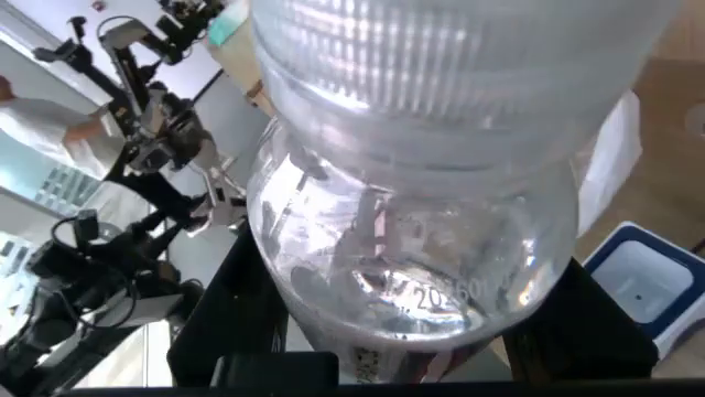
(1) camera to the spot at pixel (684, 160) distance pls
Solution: about 0.436 m
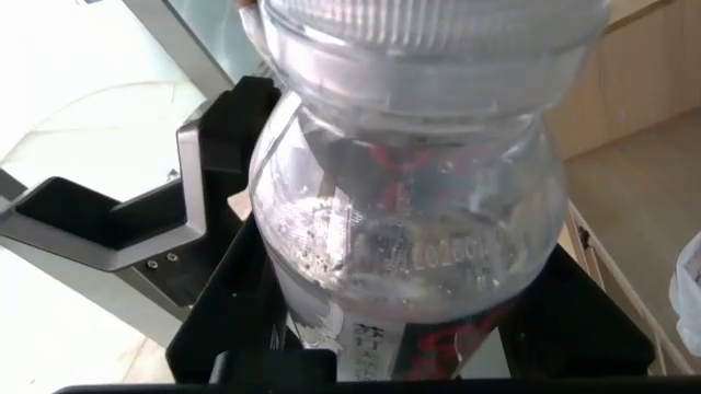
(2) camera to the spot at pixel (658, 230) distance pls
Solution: about 0.608 m
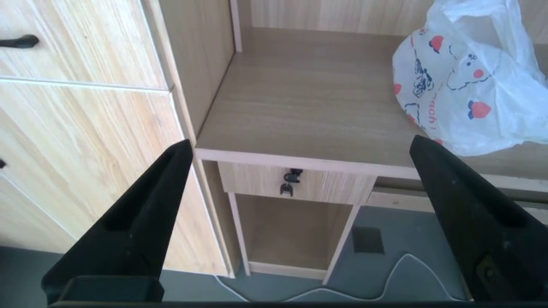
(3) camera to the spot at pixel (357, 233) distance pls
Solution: about 1.064 m
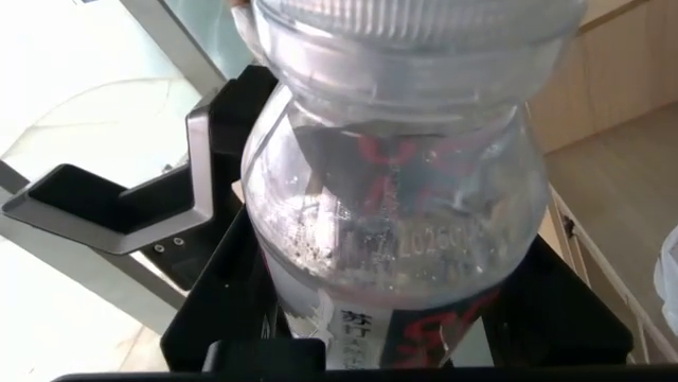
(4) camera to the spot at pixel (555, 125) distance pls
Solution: about 0.790 m
